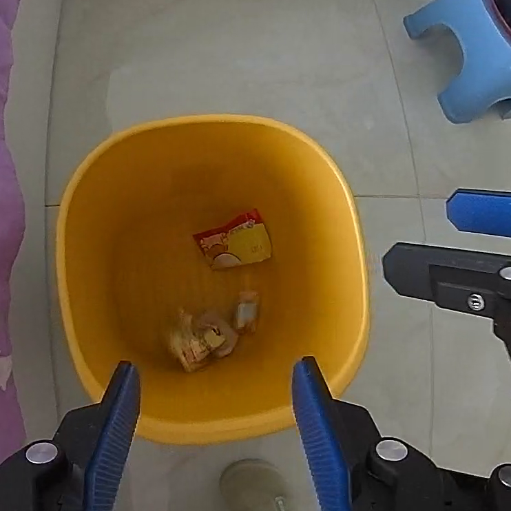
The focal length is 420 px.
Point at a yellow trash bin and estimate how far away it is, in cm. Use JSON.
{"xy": [109, 197], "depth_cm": 33.4}
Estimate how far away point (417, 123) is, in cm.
74.6
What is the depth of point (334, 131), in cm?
71.7
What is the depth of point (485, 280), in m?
0.100
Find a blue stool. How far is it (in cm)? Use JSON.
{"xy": [474, 49], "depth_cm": 61.3}
